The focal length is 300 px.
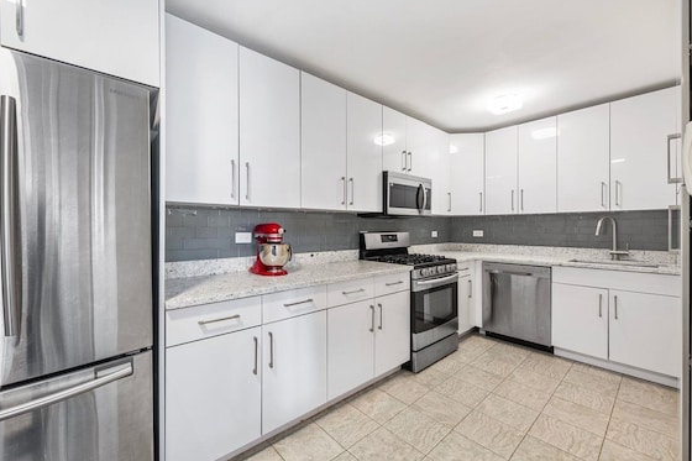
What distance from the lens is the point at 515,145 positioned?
139 inches

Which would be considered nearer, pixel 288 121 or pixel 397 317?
pixel 288 121

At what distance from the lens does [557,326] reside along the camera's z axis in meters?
3.00

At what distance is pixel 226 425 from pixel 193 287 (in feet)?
2.40

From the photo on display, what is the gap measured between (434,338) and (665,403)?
5.11 feet

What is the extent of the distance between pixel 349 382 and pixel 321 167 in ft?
5.19

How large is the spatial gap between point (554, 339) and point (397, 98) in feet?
8.99

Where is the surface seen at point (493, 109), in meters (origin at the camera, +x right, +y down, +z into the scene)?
(1.42, -1.18, 3.06)

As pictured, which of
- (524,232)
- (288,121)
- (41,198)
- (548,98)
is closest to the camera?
(41,198)

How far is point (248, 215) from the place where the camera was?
225 centimetres

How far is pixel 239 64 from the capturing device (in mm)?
1838

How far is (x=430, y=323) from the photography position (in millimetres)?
2789

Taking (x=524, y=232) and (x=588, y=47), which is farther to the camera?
(x=524, y=232)

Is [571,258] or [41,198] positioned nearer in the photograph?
[41,198]

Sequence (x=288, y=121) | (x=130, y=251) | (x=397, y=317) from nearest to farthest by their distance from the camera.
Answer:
(x=130, y=251) → (x=288, y=121) → (x=397, y=317)

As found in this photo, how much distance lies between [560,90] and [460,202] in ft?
4.76

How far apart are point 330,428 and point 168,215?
5.58 feet

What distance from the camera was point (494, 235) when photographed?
4102mm

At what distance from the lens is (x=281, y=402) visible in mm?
1735

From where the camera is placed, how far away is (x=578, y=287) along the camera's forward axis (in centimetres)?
290

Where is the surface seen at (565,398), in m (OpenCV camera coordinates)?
(1.59, 1.23, 2.33)

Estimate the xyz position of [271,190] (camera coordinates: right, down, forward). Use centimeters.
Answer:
(-51, -27, 201)

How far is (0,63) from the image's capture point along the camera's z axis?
889 millimetres
